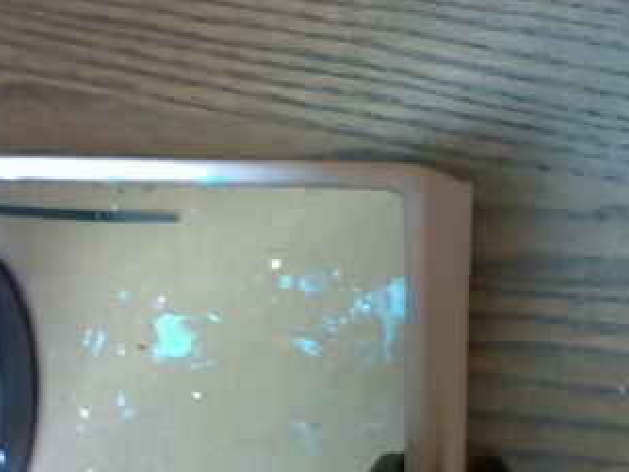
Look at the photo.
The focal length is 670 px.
(1) Is the surface at (39, 323) in front of the surface at (615, 427), as seen from the camera?
Solution: Nope.
(2) does the surface at (369, 296) exceed 9 cm in distance from the camera
Solution: Yep.
(3) How far are the surface at (369, 296) and the surface at (121, 409) from each other? Measure in centimetres. Leave out the unit.
Solution: 7.9
